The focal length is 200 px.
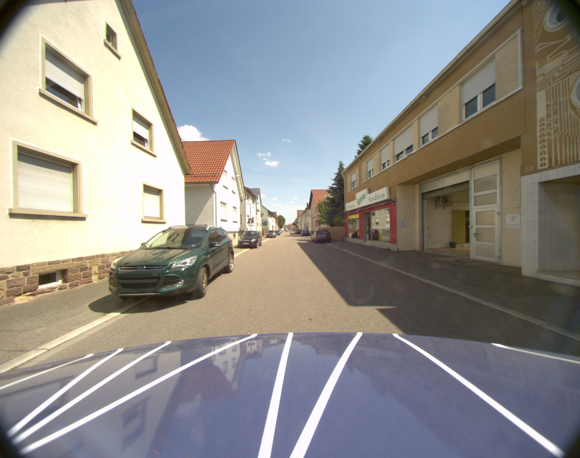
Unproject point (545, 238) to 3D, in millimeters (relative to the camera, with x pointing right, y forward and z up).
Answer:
(6587, 5267, -180)

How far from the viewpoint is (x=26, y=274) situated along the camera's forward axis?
4.38 m

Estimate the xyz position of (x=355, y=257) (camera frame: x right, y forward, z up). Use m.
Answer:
(3.68, 11.77, -1.50)

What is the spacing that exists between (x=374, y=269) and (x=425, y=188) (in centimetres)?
648

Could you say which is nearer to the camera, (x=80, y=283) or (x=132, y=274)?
(x=132, y=274)

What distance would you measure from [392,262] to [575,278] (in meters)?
4.88

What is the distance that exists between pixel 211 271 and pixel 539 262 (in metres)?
8.58

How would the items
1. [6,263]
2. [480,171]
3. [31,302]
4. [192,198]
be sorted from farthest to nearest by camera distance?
1. [192,198]
2. [480,171]
3. [31,302]
4. [6,263]

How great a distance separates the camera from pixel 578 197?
5.20 m

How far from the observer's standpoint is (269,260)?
10865 mm

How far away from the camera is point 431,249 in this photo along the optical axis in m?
12.0

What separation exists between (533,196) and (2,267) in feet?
40.5

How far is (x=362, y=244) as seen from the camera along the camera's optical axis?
17.6m

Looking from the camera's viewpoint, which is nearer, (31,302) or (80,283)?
(31,302)

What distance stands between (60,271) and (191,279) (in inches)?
147

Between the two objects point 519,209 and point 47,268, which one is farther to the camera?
point 519,209

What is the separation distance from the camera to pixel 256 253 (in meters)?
14.5

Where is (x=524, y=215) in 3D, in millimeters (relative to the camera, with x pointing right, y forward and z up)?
(6396, 5579, 426)

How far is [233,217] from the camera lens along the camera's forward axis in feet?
67.5

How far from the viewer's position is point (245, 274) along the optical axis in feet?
25.3

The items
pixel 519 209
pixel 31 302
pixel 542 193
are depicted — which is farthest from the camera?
pixel 519 209

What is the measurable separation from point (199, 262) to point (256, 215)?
3030 centimetres

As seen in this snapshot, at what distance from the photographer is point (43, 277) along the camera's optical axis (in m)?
4.69
